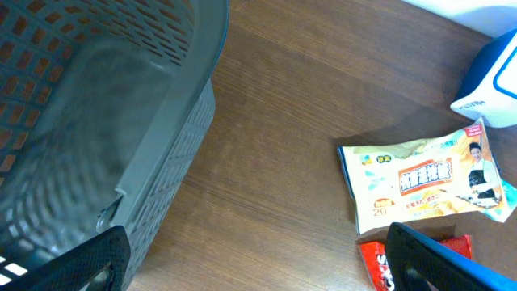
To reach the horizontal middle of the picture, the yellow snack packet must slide left.
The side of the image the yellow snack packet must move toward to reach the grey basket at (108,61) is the left.
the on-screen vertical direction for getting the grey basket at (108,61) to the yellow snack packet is down
